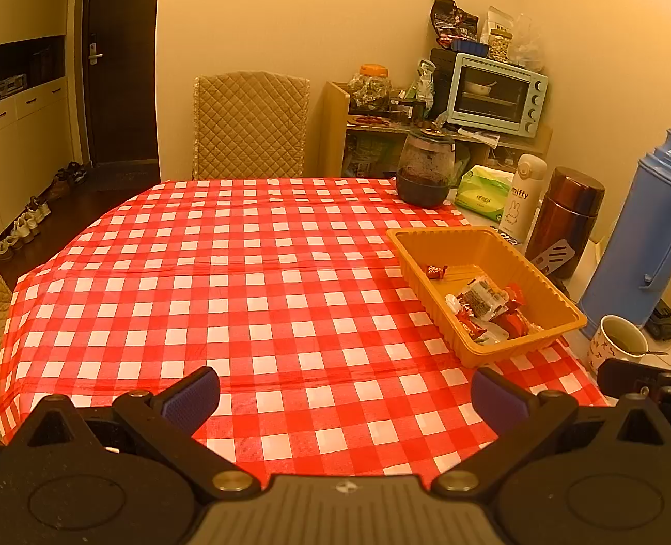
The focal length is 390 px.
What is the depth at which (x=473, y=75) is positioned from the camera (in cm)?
126.9

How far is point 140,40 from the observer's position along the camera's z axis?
2338mm

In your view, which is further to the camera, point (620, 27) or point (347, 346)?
point (620, 27)

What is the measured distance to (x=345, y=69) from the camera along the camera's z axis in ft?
4.72

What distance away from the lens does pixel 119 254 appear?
0.57 m

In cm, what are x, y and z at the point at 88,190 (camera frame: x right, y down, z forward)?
(-188.0, -62.0, 244.2)

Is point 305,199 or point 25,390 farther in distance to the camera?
point 305,199

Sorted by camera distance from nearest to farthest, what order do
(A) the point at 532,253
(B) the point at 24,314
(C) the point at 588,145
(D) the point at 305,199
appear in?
(B) the point at 24,314 → (A) the point at 532,253 → (D) the point at 305,199 → (C) the point at 588,145

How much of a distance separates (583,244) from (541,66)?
1141 millimetres

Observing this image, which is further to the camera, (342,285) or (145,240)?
(145,240)

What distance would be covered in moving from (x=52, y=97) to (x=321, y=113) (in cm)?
222.1

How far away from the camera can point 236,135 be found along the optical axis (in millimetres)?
1315

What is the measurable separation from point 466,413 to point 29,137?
2877 mm

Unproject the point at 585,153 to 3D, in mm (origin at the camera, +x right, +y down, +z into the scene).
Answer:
(939, -452, 1181)

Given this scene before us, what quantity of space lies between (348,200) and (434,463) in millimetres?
588

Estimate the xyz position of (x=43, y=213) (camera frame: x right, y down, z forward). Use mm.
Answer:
(-1954, -396, 2010)

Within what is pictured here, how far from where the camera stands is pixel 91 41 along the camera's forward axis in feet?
7.34

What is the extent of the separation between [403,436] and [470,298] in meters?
0.25

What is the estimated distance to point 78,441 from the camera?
0.205ft

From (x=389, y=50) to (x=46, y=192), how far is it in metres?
2.47

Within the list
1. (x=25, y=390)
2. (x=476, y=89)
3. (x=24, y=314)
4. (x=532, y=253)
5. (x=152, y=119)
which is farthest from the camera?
(x=152, y=119)

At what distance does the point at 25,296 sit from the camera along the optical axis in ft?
1.53

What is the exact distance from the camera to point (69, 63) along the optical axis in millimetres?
2170
